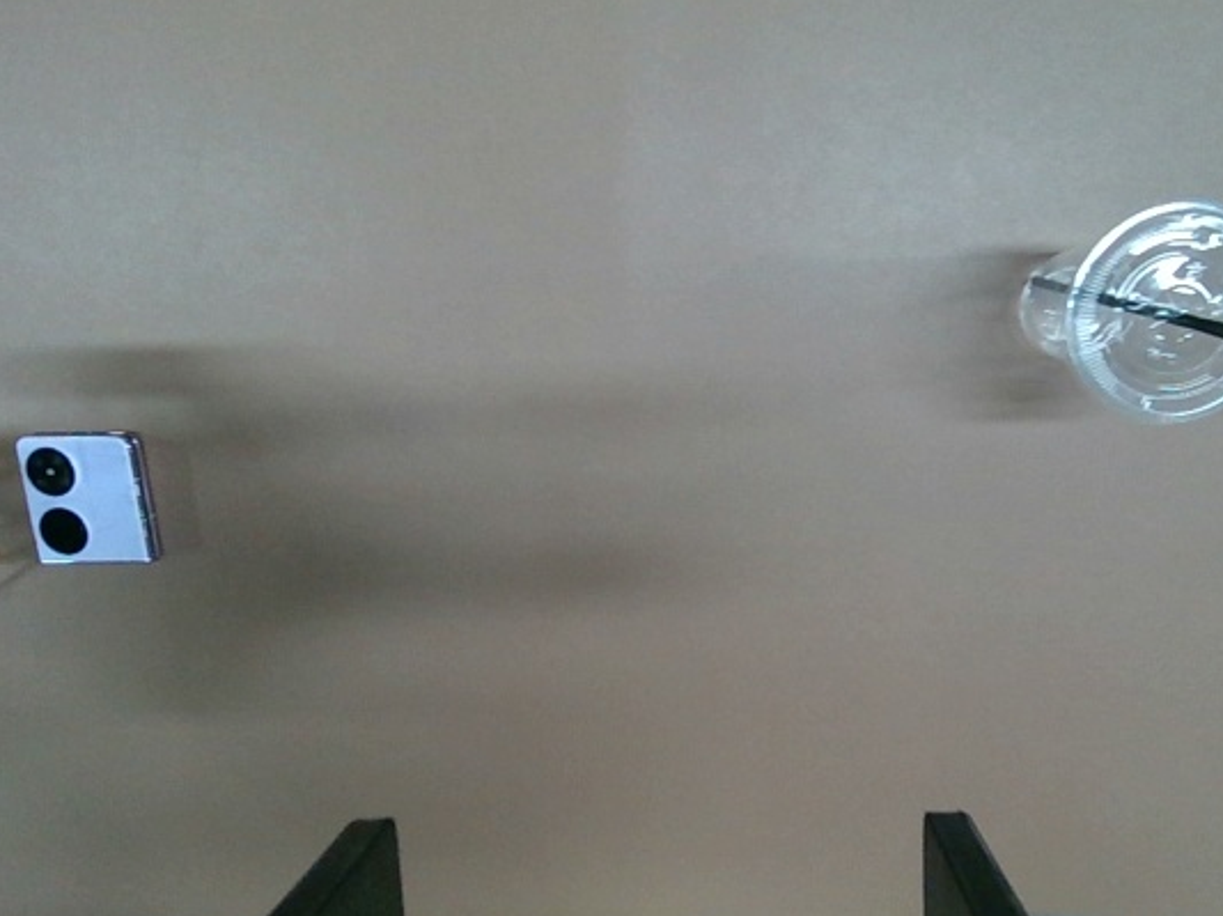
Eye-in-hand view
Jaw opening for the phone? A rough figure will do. 8 centimetres
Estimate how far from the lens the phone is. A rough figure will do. 56 centimetres
